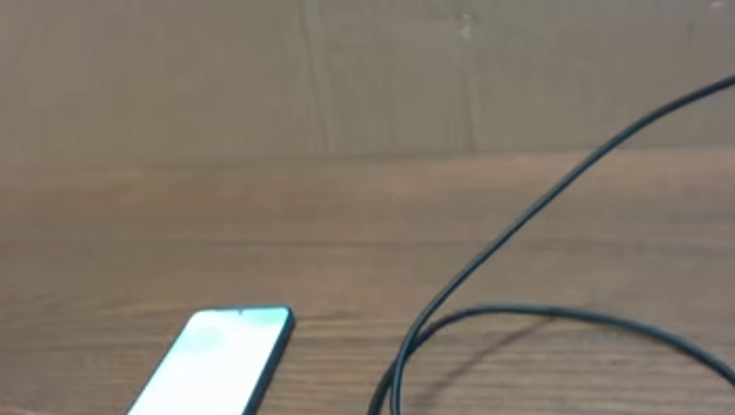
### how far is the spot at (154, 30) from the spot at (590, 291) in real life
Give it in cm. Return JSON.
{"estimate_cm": 51.1}

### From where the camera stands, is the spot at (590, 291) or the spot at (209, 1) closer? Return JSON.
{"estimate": "spot at (590, 291)"}

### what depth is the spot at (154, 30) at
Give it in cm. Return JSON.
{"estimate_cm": 70.5}

